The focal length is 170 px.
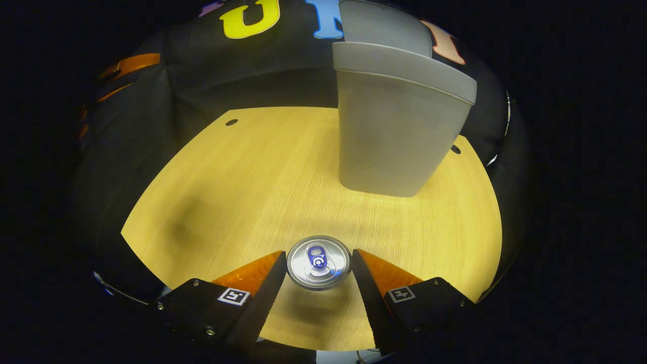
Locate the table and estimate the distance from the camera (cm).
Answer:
[242, 192], 32.2 cm

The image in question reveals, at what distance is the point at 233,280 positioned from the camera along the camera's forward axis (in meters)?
0.080

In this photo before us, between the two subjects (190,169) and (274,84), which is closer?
(190,169)

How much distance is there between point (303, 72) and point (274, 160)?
44.2 centimetres

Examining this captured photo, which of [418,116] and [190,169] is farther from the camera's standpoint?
[190,169]

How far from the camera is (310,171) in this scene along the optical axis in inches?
13.93

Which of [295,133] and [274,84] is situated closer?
[295,133]

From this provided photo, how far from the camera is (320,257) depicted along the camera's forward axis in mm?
126

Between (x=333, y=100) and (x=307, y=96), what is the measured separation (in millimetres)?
109

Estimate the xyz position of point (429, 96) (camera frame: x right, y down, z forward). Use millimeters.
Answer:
(128, -120, 129)

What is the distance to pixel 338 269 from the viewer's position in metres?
0.121

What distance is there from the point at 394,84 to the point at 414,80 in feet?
0.083

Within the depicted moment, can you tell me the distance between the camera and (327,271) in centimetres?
11.9

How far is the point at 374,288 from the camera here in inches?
3.12

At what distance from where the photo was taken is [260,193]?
1.047 feet

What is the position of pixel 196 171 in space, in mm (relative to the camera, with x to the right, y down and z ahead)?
(-372, -49, 372)

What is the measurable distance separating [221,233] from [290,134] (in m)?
0.356

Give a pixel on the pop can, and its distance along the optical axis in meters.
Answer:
[318,262], 0.123 meters

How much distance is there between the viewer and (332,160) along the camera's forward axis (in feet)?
1.236
